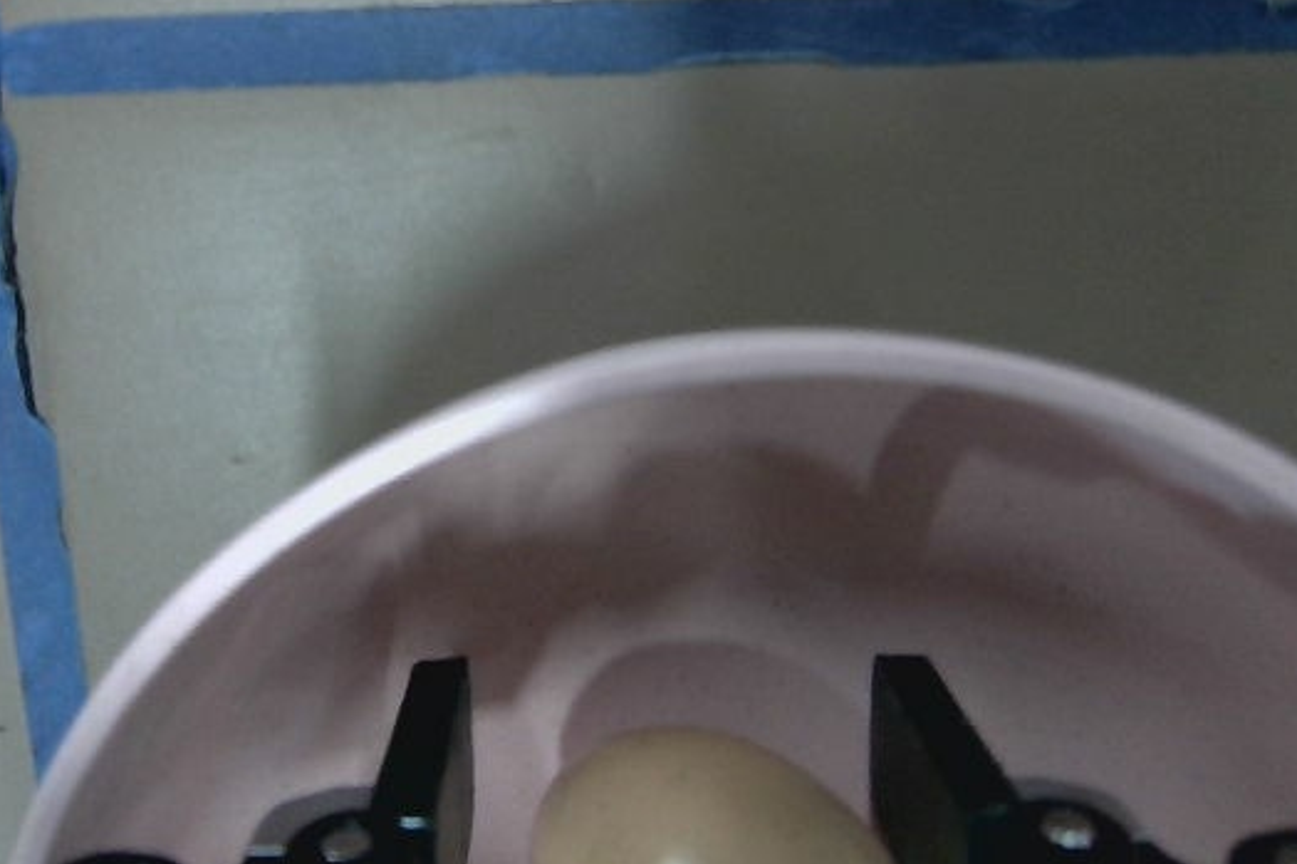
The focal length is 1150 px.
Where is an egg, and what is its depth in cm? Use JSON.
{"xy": [706, 842], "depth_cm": 14.5}
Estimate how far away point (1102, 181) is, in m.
0.160
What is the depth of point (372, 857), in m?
0.109
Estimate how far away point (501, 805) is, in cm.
17.0
